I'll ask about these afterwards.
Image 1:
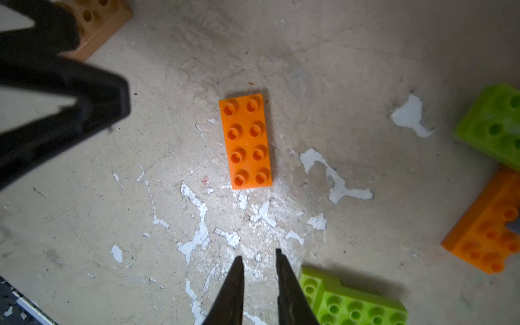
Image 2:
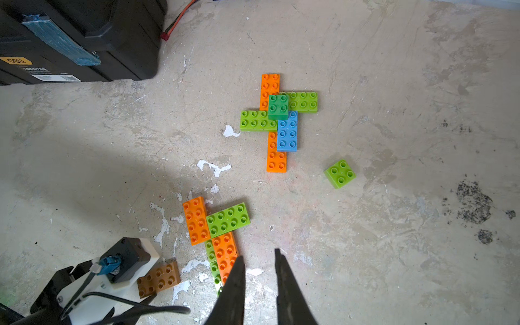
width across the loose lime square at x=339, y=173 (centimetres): 3.7
